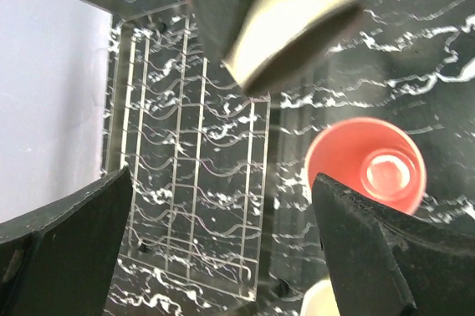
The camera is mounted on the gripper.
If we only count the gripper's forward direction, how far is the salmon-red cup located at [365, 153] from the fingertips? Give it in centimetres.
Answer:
12.2
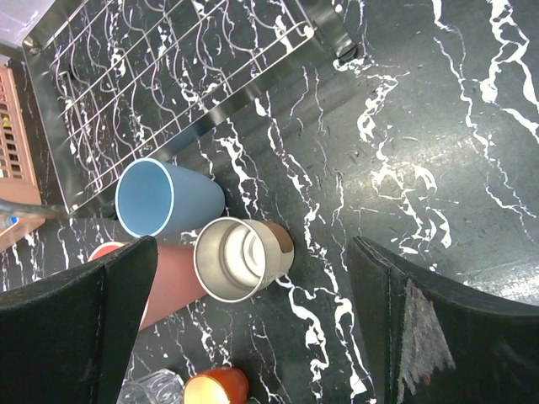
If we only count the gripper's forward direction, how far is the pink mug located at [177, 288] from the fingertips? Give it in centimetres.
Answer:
5.9
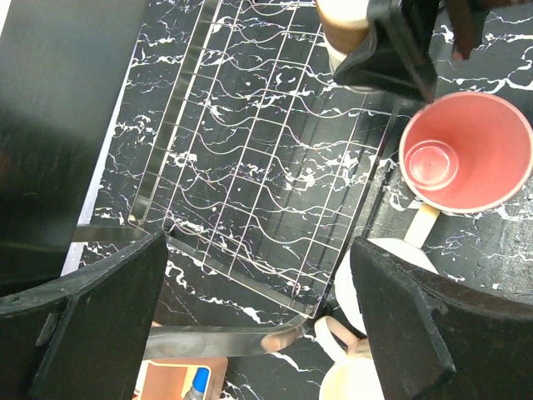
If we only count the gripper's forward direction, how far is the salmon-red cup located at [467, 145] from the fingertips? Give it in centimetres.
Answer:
15.3
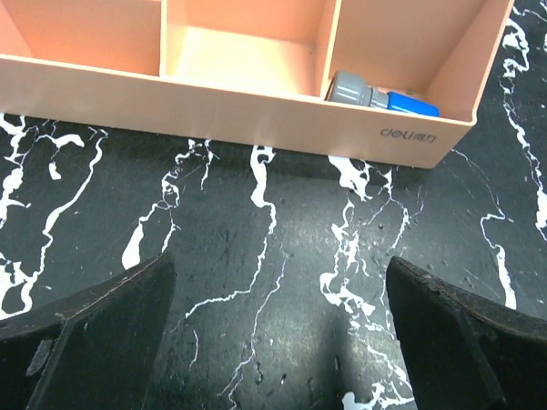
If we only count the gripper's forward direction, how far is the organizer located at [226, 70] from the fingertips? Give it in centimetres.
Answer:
11.2
